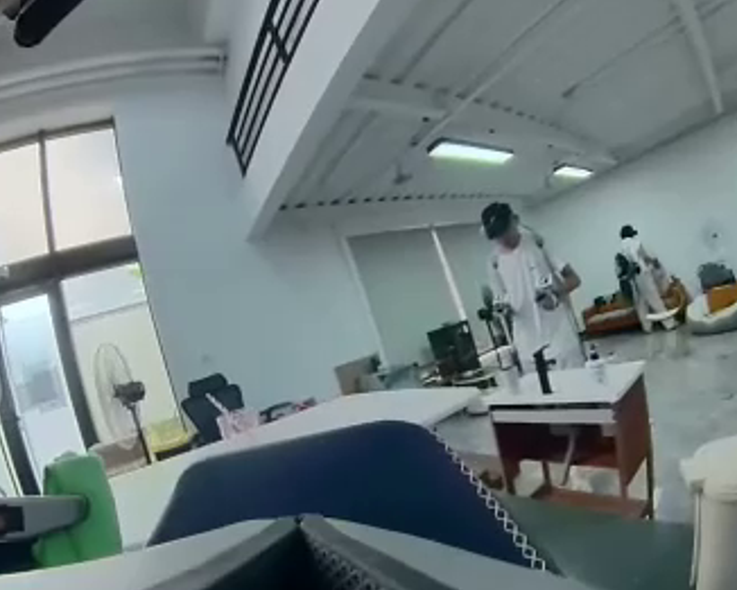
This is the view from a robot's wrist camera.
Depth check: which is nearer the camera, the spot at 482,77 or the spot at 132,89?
the spot at 482,77
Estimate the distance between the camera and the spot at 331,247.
approximately 4.14 m
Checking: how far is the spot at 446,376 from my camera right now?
approximately 4.08 m
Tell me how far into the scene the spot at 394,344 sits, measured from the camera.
approximately 4.21 m
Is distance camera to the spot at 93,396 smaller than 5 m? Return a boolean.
true
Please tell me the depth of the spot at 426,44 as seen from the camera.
approximately 2.15 m
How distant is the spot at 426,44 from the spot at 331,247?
approximately 2.44 m
